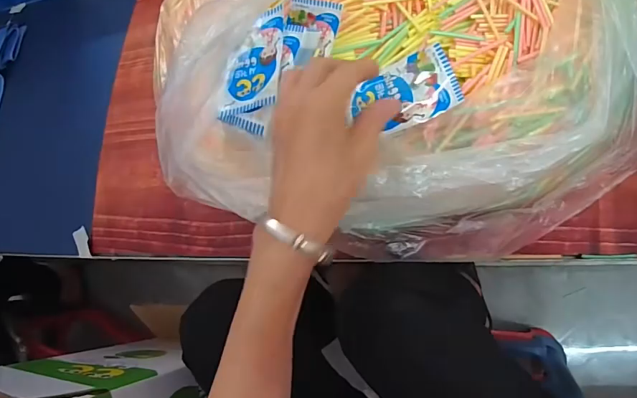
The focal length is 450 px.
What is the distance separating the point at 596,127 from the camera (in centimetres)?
29.3

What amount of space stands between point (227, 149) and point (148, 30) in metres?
0.339

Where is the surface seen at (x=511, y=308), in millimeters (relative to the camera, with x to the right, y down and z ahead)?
(437, 251, 930)

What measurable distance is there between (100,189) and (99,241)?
0.072 meters

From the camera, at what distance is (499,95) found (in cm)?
33.1

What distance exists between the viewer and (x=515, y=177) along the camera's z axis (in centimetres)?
31.0

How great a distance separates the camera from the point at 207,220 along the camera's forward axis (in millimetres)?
518

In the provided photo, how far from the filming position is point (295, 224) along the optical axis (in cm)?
27.5

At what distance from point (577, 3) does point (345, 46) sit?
0.692 feet

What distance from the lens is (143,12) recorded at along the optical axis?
617 millimetres

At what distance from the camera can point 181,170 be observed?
0.369 meters

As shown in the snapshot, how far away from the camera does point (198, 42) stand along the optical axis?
319 mm

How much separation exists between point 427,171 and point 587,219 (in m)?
0.213

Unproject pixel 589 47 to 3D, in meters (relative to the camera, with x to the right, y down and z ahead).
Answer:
(0.216, -0.134, 0.304)

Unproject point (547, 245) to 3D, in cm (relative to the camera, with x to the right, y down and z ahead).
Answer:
(22.9, 4.5, 40.4)

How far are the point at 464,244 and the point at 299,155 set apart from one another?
178 millimetres

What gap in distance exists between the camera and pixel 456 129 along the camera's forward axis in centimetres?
35.1
